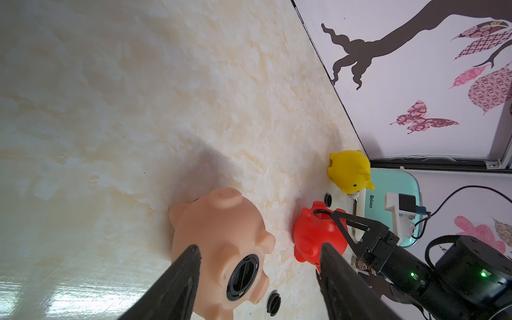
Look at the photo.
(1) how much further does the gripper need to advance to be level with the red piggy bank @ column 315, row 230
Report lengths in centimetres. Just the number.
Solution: 19.3
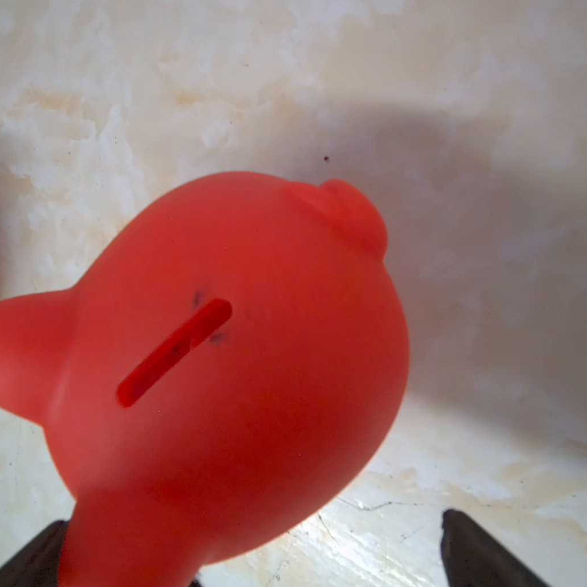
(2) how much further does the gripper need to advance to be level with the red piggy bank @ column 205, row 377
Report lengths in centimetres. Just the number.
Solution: 0.6
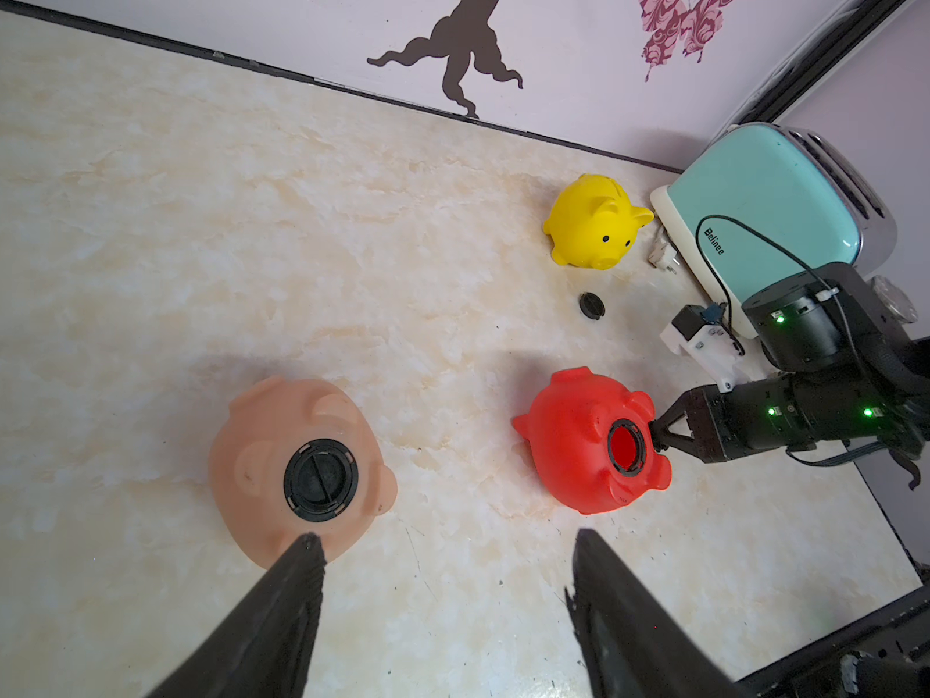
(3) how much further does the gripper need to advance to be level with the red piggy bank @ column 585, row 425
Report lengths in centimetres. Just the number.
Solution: 18.9
